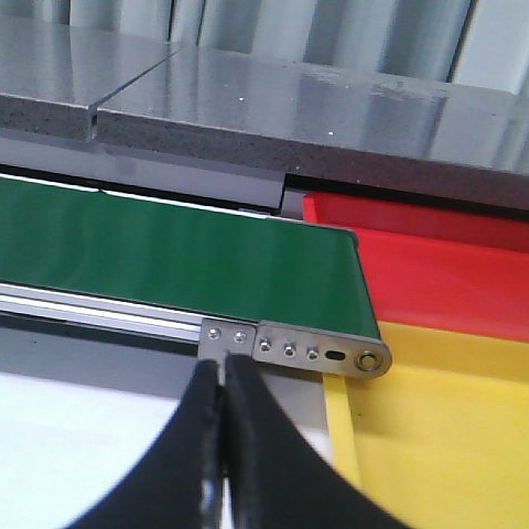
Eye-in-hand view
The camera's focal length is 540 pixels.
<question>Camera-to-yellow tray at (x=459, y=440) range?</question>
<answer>I'd estimate 349 mm.</answer>
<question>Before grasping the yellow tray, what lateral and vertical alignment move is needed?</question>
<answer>149 mm right and 164 mm down, roughly.</answer>
